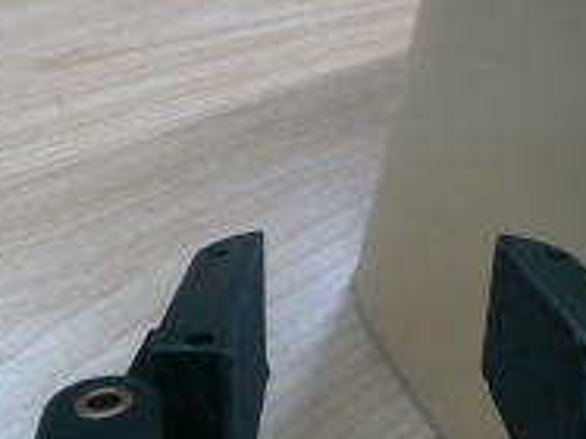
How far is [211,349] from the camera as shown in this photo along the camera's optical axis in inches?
2.94

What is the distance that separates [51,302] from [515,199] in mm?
125

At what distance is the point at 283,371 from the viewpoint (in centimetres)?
17.7

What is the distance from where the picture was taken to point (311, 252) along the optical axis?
0.20 m

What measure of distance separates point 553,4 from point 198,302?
63mm

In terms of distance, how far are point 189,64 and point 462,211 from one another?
144 millimetres

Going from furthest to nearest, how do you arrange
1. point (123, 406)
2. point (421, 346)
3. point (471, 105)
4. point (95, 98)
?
point (95, 98)
point (421, 346)
point (471, 105)
point (123, 406)

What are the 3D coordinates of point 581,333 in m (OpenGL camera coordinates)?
(0.033, -0.013, -0.076)

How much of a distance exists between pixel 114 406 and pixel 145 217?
0.14 m

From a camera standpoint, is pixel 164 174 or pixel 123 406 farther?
pixel 164 174

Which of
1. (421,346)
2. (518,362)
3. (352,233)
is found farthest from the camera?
(352,233)

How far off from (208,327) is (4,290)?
0.12m

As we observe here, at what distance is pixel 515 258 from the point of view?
94 millimetres

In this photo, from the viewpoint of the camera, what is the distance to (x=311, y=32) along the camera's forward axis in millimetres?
266

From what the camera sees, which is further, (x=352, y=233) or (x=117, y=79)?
(x=117, y=79)

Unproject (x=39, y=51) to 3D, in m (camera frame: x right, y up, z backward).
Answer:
(-0.087, 0.057, -0.242)

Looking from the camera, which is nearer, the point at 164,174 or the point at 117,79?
the point at 164,174

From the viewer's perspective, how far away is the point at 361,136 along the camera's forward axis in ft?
0.77

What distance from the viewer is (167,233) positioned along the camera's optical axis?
201mm

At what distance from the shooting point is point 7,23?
24.9 centimetres

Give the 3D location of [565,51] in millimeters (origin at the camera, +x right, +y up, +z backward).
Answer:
(38, 23, -96)

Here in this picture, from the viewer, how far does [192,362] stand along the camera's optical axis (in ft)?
0.24
